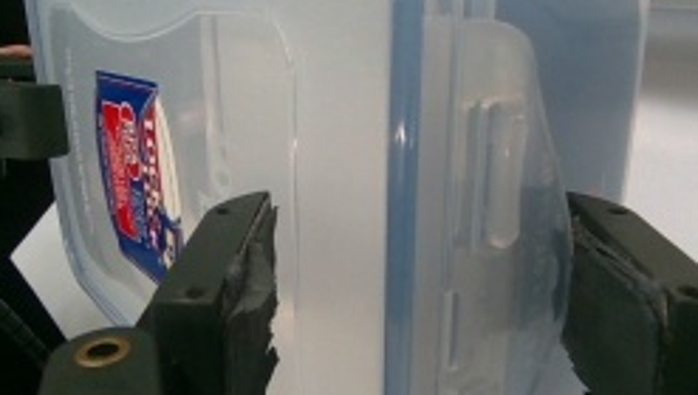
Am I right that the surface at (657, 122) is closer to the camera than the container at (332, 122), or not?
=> no
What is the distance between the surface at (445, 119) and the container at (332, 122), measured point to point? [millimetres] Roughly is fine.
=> 21
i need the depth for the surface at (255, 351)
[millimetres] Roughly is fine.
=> 81
